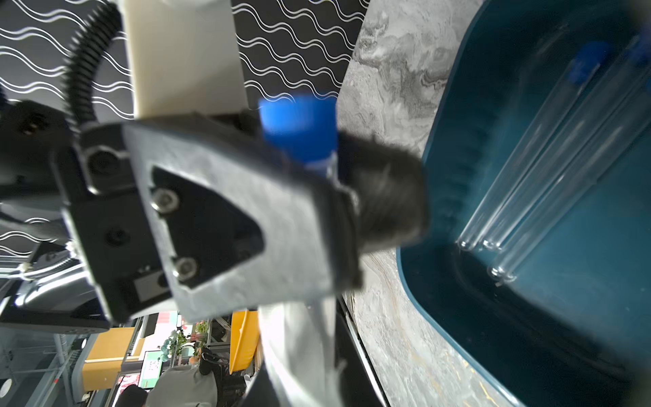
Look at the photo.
- Please say whether the dark teal plastic tray at pixel <581, 334> lies to the right of the robot's hand. (yes/no)
- Yes.
- How much further along its pointing direction must the tool tip go to reach the level of the dark teal plastic tray at pixel <581, 334>?
- Around 0.033 m.
- vertical offset, wrist-cam image, gripper line to the dark teal plastic tray at pixel <581, 334>
- Down: 0.049 m.
